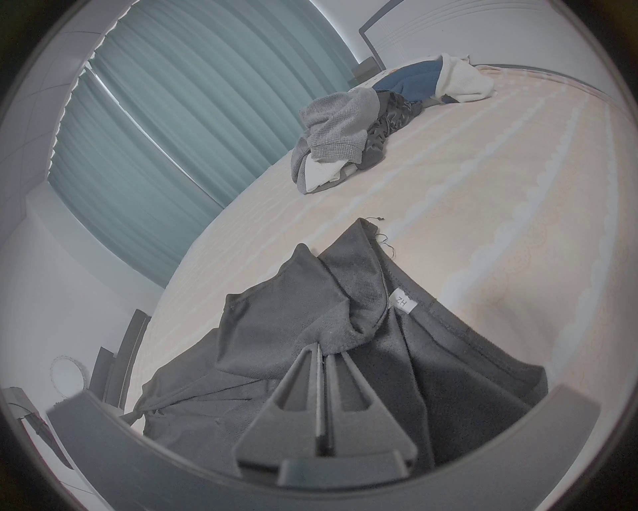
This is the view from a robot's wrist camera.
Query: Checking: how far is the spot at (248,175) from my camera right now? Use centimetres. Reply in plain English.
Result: Approximately 131.9cm.
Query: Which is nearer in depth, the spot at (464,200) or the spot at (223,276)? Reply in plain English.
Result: The spot at (464,200), by the look of it.
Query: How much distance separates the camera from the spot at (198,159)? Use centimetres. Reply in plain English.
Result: It's about 113.3cm away.
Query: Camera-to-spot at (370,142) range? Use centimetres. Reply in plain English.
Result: Around 22.9cm.
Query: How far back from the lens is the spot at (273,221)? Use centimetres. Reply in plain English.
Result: Roughly 34.5cm from the viewpoint.
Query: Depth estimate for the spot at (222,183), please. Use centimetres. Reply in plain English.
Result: The spot at (222,183) sits about 130.7cm away.
